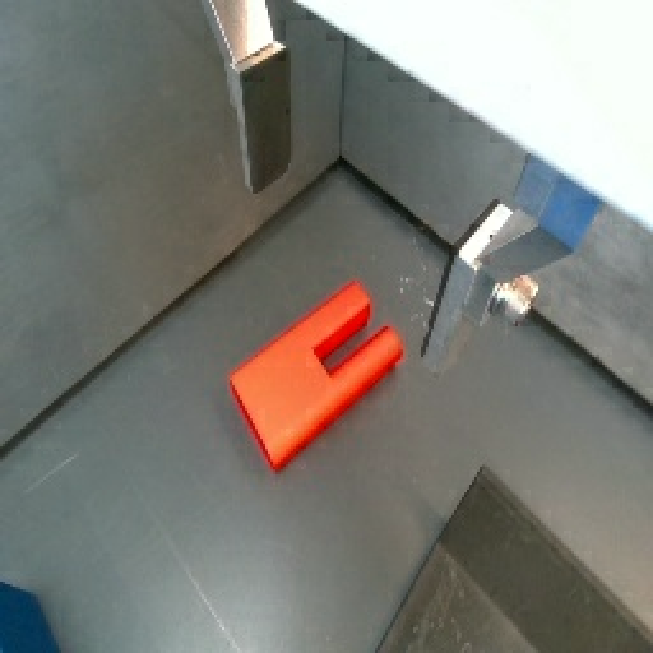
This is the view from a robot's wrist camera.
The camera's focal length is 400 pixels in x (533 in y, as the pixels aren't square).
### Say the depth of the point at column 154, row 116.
The image puts the point at column 154, row 116 at a depth of 26.7 centimetres.

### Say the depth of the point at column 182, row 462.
The image puts the point at column 182, row 462 at a depth of 23.8 centimetres.

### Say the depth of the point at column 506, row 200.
The image puts the point at column 506, row 200 at a depth of 29.3 centimetres.

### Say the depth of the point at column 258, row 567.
The image puts the point at column 258, row 567 at a depth of 21.4 centimetres.

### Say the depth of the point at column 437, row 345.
The image puts the point at column 437, row 345 at a depth of 13.1 centimetres.

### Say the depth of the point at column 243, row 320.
The image puts the point at column 243, row 320 at a depth of 28.5 centimetres.

